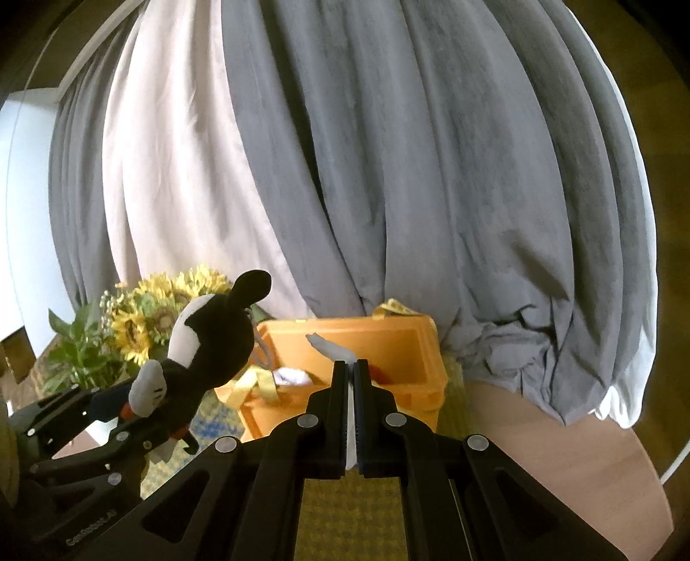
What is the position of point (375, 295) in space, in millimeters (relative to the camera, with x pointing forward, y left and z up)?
(467, -47, 2)

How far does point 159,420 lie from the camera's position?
9.6 centimetres

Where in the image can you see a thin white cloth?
(330, 345)

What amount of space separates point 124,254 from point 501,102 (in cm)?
86.0

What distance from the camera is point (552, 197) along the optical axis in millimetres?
259

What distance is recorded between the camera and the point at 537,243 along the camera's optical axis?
0.298 m

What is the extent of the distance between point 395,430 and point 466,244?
0.434 m

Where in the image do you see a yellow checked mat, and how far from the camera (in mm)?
[345, 518], 231 mm

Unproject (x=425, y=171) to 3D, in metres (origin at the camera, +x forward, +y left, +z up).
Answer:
(0.338, -0.108, 0.179)

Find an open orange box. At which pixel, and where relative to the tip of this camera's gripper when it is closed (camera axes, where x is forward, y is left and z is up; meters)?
(431, 358), offset (0.179, -0.099, -0.039)

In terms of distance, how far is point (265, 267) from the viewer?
0.525 m

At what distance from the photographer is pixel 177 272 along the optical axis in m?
0.487

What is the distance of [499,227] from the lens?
1.096 feet

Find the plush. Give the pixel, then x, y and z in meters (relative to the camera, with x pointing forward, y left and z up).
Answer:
[215, 340], at (0.136, 0.076, -0.025)

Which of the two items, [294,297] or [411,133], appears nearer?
[411,133]

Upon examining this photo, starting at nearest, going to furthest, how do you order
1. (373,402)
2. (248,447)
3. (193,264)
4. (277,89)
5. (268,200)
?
1. (248,447)
2. (373,402)
3. (277,89)
4. (268,200)
5. (193,264)

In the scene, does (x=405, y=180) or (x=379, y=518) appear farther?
(x=405, y=180)

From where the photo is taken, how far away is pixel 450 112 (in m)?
0.335

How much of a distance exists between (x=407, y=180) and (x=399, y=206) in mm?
42

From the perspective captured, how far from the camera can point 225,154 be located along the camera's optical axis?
0.443 m

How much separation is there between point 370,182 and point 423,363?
0.921ft
